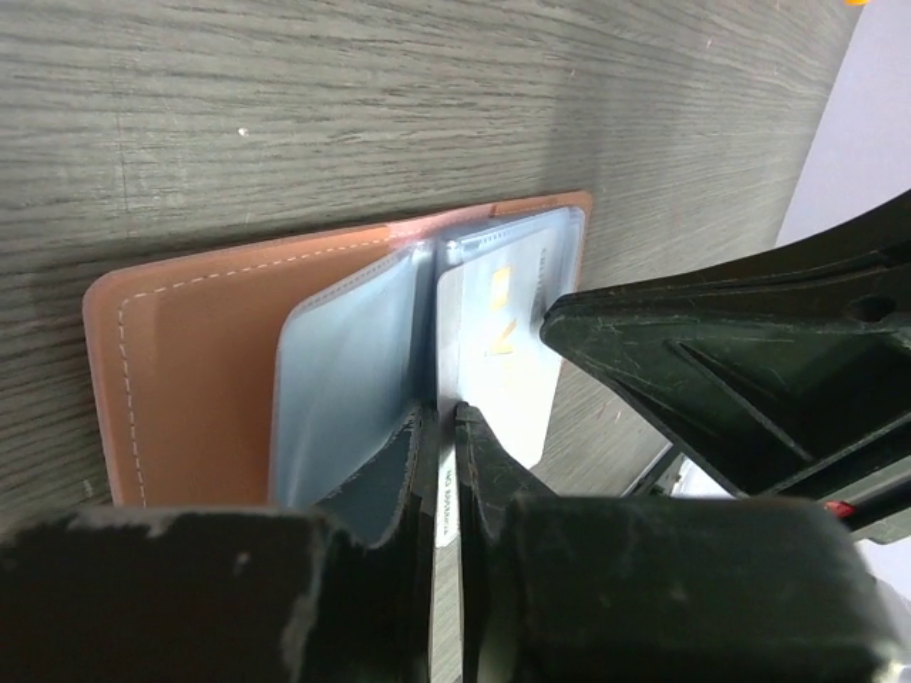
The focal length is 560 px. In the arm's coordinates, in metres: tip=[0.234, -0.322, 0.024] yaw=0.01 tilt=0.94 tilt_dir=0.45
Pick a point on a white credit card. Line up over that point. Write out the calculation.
White credit card: at (494, 363)
Going straight down, the gripper lands at: (413, 397)
Error right in the image: about 0.021 m
Error up in the image: about 0.006 m
Image right, in the arm's axes = (cos(yaw), sin(yaw)) = (cos(0.01), sin(0.01)) = (1.000, 0.010)
Image up, in the arm's axes = (-sin(yaw), cos(yaw)) = (-0.010, 1.000)
Move = error right * image right + error up * image up = 0.021 * (1.000, 0.010) + 0.006 * (-0.010, 1.000) = (0.021, 0.006) m
New position = tip + move = (0.234, -0.322) + (0.021, 0.006) = (0.255, -0.316) m
Length of the move = sqrt(0.021^2 + 0.006^2) = 0.022 m
Lined up already (within 0.02 m)? 0.022 >= 0.02, so no
